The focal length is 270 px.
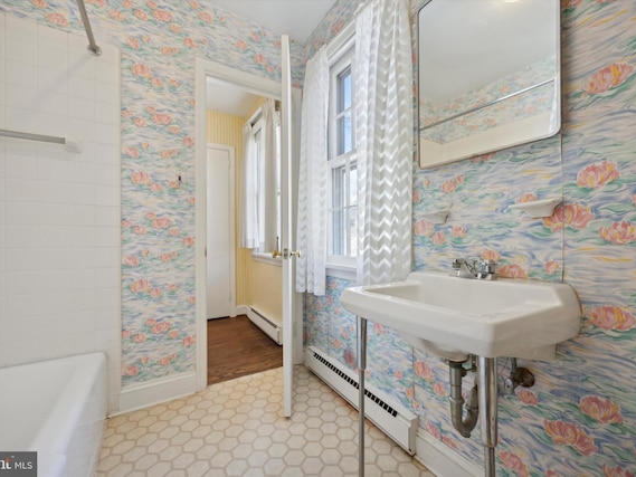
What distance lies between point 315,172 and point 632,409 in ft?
5.43

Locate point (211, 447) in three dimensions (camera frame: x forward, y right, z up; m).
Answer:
(1.32, -0.51, -1.01)

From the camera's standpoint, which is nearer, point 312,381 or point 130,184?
point 130,184

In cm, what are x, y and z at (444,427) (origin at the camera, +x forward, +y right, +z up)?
(115, 53, -79)

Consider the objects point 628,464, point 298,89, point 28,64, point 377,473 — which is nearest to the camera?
point 628,464

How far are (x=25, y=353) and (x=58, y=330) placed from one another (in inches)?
6.1

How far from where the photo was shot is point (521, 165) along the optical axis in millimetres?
906

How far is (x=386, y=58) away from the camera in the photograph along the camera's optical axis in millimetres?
1305

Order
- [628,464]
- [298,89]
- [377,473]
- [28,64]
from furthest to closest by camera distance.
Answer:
[298,89]
[28,64]
[377,473]
[628,464]

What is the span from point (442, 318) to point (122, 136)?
1.88m

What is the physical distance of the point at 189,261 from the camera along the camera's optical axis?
179 cm

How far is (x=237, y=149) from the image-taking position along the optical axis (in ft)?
11.3

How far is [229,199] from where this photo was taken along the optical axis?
11.3 feet

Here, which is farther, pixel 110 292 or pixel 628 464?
pixel 110 292

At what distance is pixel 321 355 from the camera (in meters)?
1.93

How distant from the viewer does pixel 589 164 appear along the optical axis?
2.51 feet

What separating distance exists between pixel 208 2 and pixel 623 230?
242 cm

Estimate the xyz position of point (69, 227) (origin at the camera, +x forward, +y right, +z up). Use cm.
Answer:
(146, -133, 6)

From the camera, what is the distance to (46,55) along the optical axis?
55.4 inches

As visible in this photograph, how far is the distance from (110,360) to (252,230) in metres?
1.78

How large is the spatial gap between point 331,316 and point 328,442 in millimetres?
717

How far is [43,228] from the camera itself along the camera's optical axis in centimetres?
140
